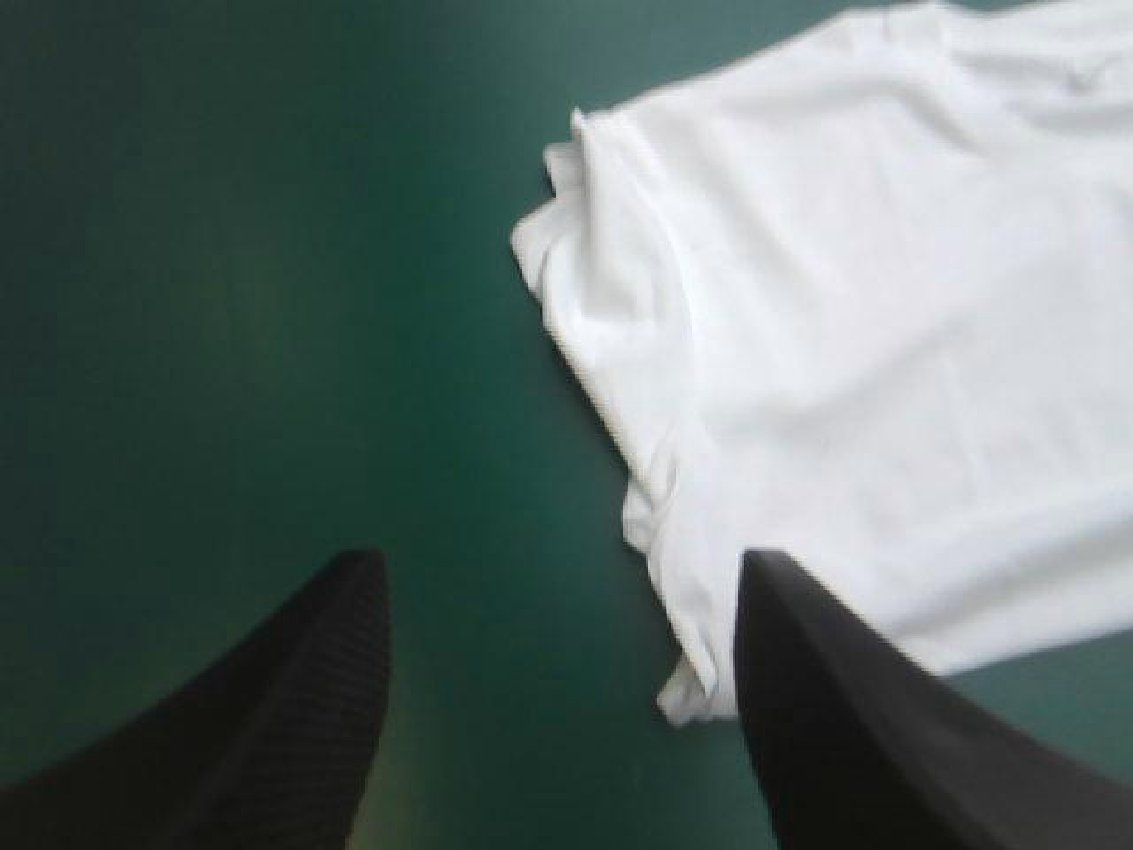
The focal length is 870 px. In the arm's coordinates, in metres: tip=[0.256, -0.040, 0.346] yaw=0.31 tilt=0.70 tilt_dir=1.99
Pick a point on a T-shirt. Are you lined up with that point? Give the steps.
T-shirt: pixel (827, 266)
Spot straight below the gripper: (626, 657)
Gap right in the picture ≈ 0.107 m
Gap up in the picture ≈ 0.178 m
Picture right, in the arm's axes = (cos(yaw), sin(yaw)) = (cos(0.31), sin(0.31)) = (0.952, 0.305)
Picture up, in the arm's axes = (-sin(yaw), cos(yaw)) = (-0.305, 0.952)
Move = gap right × picture right + gap up × picture up = 0.107 × (0.952, 0.305) + 0.178 × (-0.305, 0.952) = (0.048, 0.202) m
Target = tip + move = (0.256, -0.040) + (0.048, 0.202) = (0.304, 0.162) m
Length of the move = √(0.048² + 0.202²) = 0.208 m
Lined up (within 0.02 m)? 0.208 ≥ 0.02, so no
